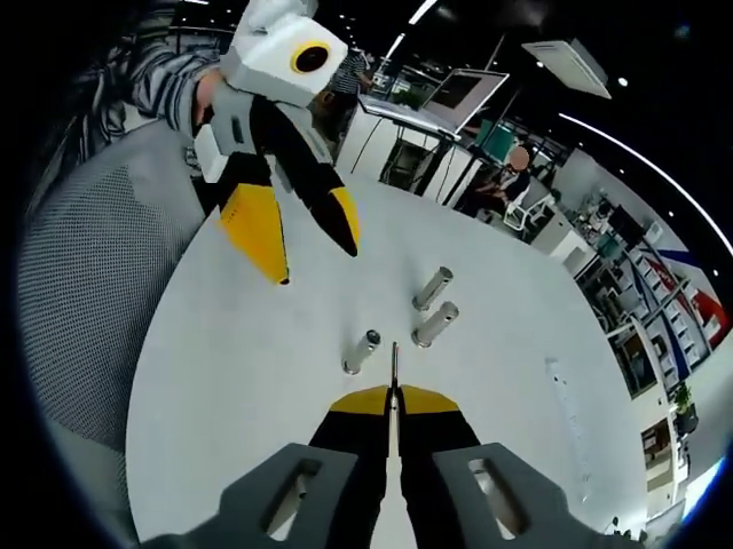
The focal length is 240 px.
Quick one: depth of the surface at [568, 341]? Report lengths in centimetres. Digits only. 43.7
Could you work out the distance between the surface at [250, 297] and the surface at [569, 197]? Report lengths in centimetres. Digits only. 550.0
Which is further into the scene, the surface at [252, 220] or the surface at [569, 197]? surface at [569, 197]
What distance is the surface at [501, 118] from the camera at? Report lengths in centimetres. Digits only. 127.7
the camera and the surface at [250, 297] less than 50 centimeters apart? Yes.
Report the depth value at the surface at [438, 313]. Report lengths in centimetres. Digits only. 24.7
What's the straight distance from the surface at [501, 118] over to the surface at [438, 313]? Report lengths in centimetres. Digits only. 175.5
